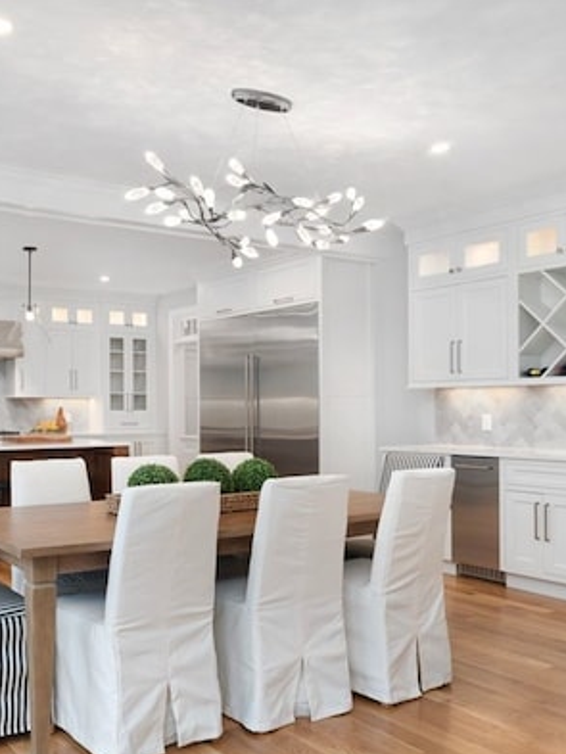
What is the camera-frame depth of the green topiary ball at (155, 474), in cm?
320.3
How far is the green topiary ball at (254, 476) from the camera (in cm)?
346.9
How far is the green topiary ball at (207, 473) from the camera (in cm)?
336.7
